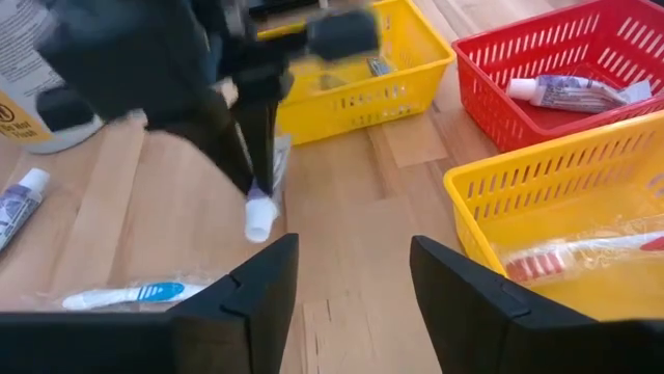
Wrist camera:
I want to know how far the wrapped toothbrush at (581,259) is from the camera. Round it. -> Roughly 18 cm.
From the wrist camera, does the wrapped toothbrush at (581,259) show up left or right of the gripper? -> Going by the photo, right.
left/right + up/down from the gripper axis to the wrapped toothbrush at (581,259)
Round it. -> Move the gripper 13 cm to the right and 4 cm down.
